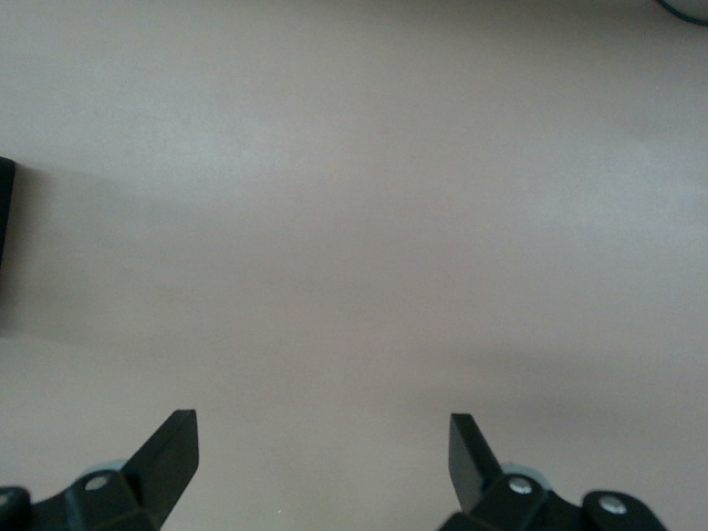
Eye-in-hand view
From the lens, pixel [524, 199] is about 0.59 m away.
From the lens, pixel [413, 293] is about 0.61 m away.
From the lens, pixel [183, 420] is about 0.14 m away.
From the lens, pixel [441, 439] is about 0.63 m away.
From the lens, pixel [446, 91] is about 0.58 m away.
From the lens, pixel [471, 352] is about 0.62 m away.
